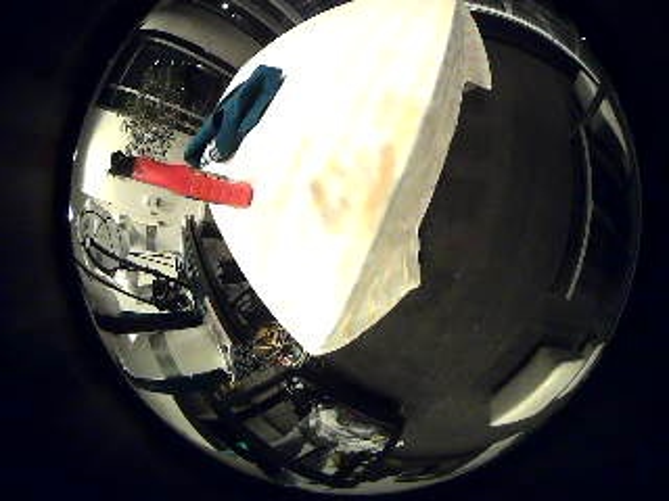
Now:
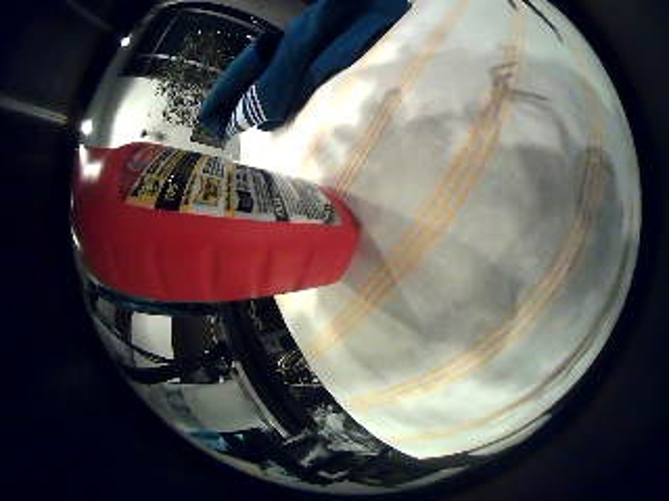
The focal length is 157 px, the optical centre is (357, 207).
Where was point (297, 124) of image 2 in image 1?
[235, 158]
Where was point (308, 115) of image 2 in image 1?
[239, 152]
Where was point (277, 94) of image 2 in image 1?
[224, 144]
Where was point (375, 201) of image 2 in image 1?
[256, 179]
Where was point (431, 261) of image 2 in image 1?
[266, 189]
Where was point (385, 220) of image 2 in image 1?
[258, 183]
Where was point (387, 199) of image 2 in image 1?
[258, 177]
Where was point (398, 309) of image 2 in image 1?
[260, 208]
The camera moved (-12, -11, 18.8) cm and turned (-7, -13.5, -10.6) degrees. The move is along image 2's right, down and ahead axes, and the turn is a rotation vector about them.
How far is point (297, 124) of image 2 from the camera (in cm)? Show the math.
Same point in image 1: (235, 158)
Lens distortion: too large to triangulate
Estimated depth ≈ 18.7 cm
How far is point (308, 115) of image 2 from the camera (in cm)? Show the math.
Same point in image 1: (239, 152)
Lens distortion: too large to triangulate
Estimated depth ≈ 17.2 cm
